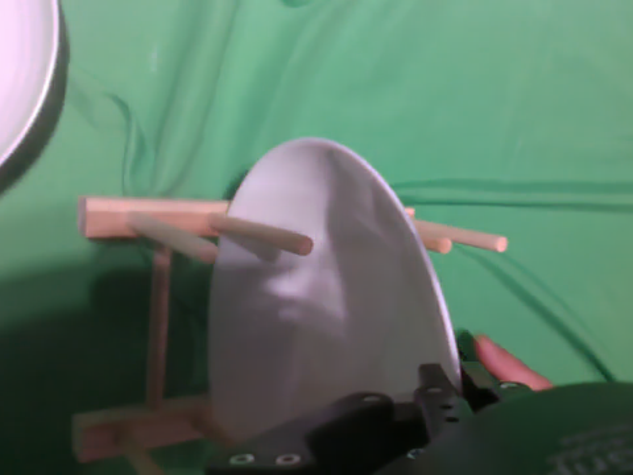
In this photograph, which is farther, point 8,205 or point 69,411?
point 69,411

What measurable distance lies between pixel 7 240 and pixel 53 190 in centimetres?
3.7

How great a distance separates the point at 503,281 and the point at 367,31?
0.694 feet

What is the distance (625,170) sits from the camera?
47.4cm

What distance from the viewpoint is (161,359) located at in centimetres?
37.3

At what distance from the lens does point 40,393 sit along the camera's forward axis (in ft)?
1.193

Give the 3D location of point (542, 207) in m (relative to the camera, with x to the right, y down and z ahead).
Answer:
(0.176, -0.023, 0.455)

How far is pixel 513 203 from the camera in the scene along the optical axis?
0.446m

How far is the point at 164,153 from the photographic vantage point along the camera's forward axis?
0.365 meters

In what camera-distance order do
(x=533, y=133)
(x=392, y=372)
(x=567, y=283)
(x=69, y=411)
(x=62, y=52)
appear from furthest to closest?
(x=567, y=283) > (x=533, y=133) > (x=69, y=411) > (x=62, y=52) > (x=392, y=372)

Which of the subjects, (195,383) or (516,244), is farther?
(516,244)

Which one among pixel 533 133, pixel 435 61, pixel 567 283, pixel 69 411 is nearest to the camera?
pixel 69 411

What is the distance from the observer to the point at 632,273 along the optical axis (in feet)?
1.614

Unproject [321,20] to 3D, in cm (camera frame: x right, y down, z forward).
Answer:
(0.3, -13.8, 38.2)

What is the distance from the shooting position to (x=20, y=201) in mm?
346

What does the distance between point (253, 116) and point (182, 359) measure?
0.161m

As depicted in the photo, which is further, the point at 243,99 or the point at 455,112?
the point at 455,112

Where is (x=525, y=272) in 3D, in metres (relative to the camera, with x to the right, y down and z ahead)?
(0.164, 0.027, 0.459)

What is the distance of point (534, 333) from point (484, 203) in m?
0.118

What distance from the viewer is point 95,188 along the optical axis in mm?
357

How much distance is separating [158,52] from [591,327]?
392 mm

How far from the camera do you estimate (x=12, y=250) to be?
348 mm

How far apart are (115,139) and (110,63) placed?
0.042m
